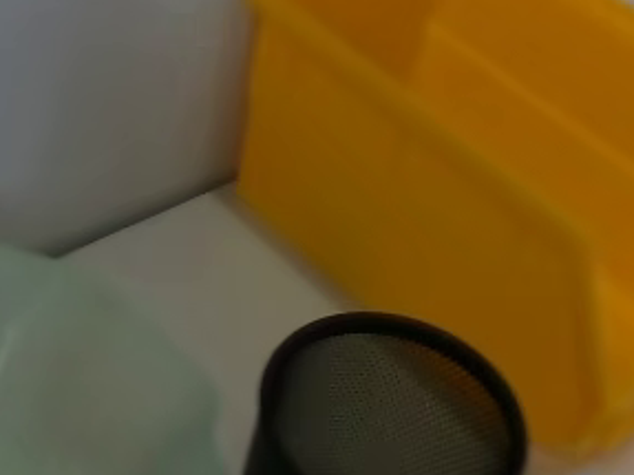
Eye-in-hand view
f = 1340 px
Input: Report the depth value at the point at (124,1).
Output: 0.512 m.
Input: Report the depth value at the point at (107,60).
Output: 0.525 m.
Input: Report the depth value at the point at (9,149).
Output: 0.518 m.
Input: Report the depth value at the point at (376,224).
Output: 0.549 m.
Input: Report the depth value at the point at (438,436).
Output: 0.443 m.
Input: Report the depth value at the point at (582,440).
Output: 0.503 m.
